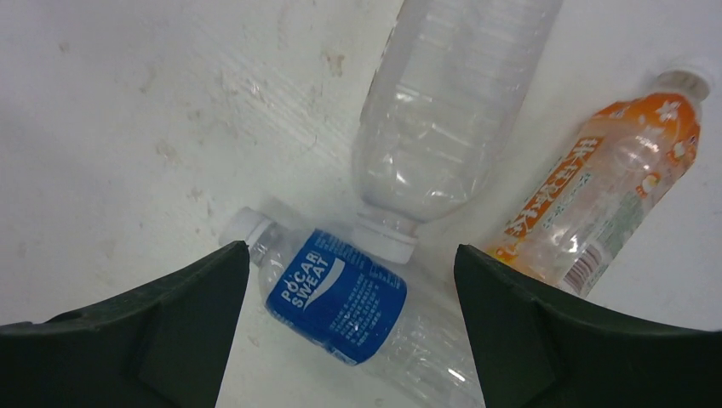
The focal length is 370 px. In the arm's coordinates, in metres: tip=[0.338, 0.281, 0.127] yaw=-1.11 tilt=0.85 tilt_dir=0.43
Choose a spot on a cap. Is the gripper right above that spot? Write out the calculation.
Cap: pixel (380, 240)
Spot straight below the gripper: (347, 225)
Offset right in the image: about 0.018 m
Offset up in the image: about -0.004 m
Image right, in the arm's axes = (cos(yaw), sin(yaw)) = (cos(-1.11), sin(-1.11)) = (0.445, -0.896)
Image up, in the arm's axes = (-sin(yaw), cos(yaw)) = (0.896, 0.445)
Move = offset right * image right + offset up * image up = 0.018 * (0.445, -0.896) + (-0.004) * (0.896, 0.445) = (0.004, -0.018) m
Goal = tip + move = (0.338, 0.281) + (0.004, -0.018) = (0.342, 0.263) m
Distance to move = sqrt(0.004^2 + (-0.018)^2) = 0.018 m
Lined up (within 0.02 m)? 0.018 < 0.02, so yes
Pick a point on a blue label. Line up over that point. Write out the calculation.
Blue label: pixel (337, 297)
Spot straight below the gripper: (347, 225)
Offset right in the image: about -0.007 m
Offset up in the image: about -0.036 m
Image right, in the arm's axes = (cos(yaw), sin(yaw)) = (cos(-1.11), sin(-1.11)) = (0.445, -0.896)
Image up, in the arm's axes = (-sin(yaw), cos(yaw)) = (0.896, 0.445)
Move = offset right * image right + offset up * image up = -0.007 * (0.445, -0.896) + (-0.036) * (0.896, 0.445) = (-0.035, -0.010) m
Goal = tip + move = (0.338, 0.281) + (-0.035, -0.010) = (0.303, 0.271) m
Distance to move = sqrt((-0.035)^2 + (-0.010)^2) = 0.036 m
Lined up before the move (within 0.02 m)? 0.036 >= 0.02, so no
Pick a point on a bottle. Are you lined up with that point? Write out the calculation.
Bottle: pixel (465, 44)
Spot straight below the gripper: (347, 225)
Offset right in the image: about 0.060 m
Offset up in the image: about 0.100 m
Image right, in the arm's axes = (cos(yaw), sin(yaw)) = (cos(-1.11), sin(-1.11)) = (0.445, -0.896)
Image up, in the arm's axes = (-sin(yaw), cos(yaw)) = (0.896, 0.445)
Move = offset right * image right + offset up * image up = 0.060 * (0.445, -0.896) + 0.100 * (0.896, 0.445) = (0.116, -0.009) m
Goal = tip + move = (0.338, 0.281) + (0.116, -0.009) = (0.454, 0.272) m
Distance to move = sqrt(0.116^2 + (-0.009)^2) = 0.116 m
Lined up (within 0.02 m)? 0.116 >= 0.02, so no
